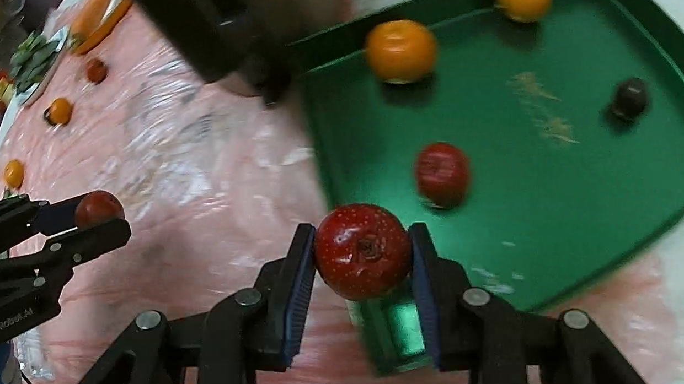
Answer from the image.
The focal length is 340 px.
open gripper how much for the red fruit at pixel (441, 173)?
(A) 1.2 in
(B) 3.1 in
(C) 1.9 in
A
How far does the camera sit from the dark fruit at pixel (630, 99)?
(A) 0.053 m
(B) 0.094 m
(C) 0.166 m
C
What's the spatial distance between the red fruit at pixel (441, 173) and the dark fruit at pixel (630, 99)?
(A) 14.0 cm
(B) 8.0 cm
A
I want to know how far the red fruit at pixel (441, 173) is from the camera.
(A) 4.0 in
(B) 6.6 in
B
